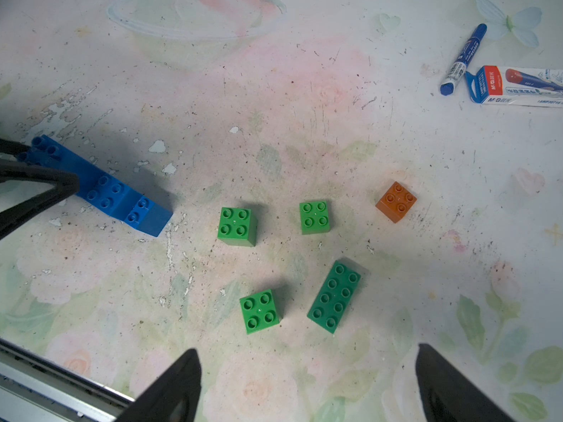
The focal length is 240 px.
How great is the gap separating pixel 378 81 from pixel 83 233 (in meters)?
0.425

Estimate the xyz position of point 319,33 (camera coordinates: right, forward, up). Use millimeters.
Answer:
(59, 371, 252)

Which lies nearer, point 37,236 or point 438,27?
point 37,236

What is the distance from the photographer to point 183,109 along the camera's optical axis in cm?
35.0

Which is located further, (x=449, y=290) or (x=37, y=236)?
(x=37, y=236)

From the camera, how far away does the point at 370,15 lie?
374 millimetres

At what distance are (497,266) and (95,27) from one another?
643 millimetres

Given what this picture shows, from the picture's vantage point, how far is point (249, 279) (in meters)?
0.276

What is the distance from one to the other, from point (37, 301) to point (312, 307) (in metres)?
0.306

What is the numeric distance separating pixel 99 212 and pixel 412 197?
14.70 inches

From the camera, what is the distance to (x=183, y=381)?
84mm

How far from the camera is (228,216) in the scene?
10.11 inches

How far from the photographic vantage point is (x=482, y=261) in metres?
0.259

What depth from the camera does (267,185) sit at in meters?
0.307

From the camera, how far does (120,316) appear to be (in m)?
0.278

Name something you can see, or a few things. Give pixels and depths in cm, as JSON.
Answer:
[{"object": "long dark green brick", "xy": [335, 296], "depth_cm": 24.4}, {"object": "orange brick", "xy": [396, 201], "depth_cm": 26.6}]

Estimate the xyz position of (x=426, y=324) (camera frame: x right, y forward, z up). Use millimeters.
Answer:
(158, 246, -115)
